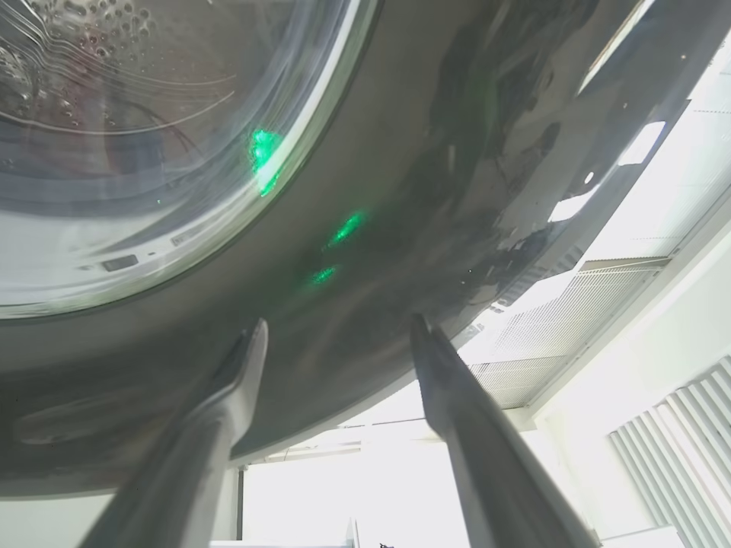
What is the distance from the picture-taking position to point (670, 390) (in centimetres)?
185.2

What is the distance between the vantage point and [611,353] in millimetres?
2157

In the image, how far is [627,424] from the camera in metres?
2.036

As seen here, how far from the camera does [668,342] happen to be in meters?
1.878

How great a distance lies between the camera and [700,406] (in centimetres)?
173.4

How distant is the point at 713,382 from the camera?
1.696 m

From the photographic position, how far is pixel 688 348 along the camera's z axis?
179.8 cm
